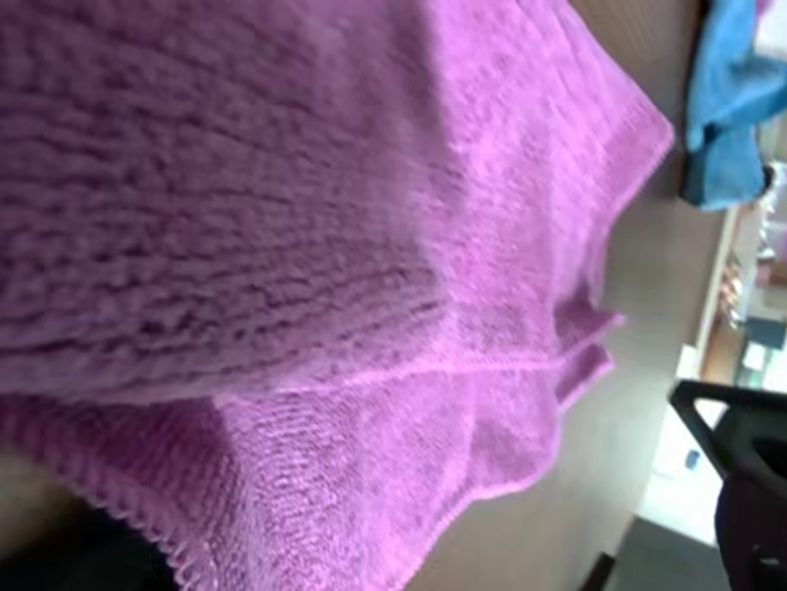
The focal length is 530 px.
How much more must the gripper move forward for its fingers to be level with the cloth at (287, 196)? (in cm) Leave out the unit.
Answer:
2.7
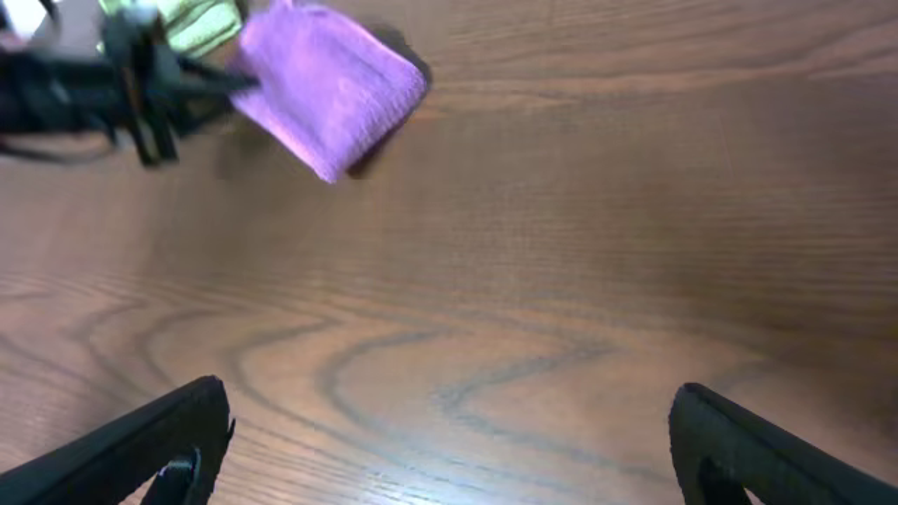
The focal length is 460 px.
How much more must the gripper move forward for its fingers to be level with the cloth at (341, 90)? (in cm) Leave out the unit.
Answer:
32.6
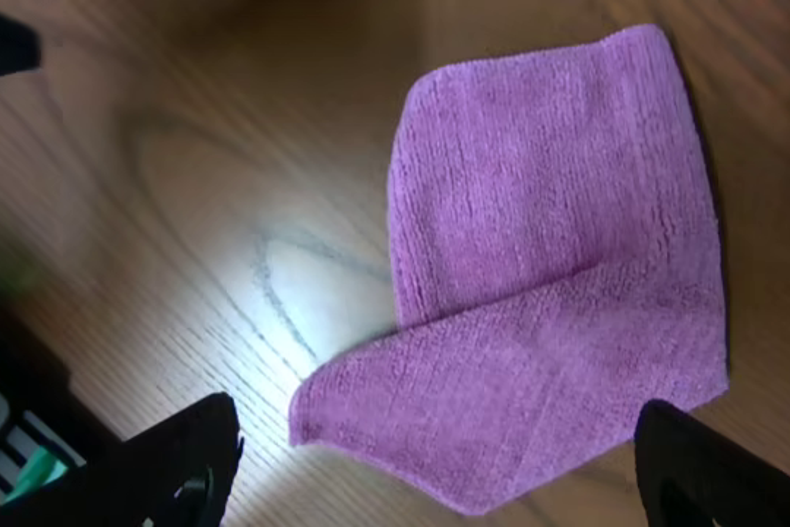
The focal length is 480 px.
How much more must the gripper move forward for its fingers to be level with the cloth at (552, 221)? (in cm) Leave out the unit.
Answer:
16.7
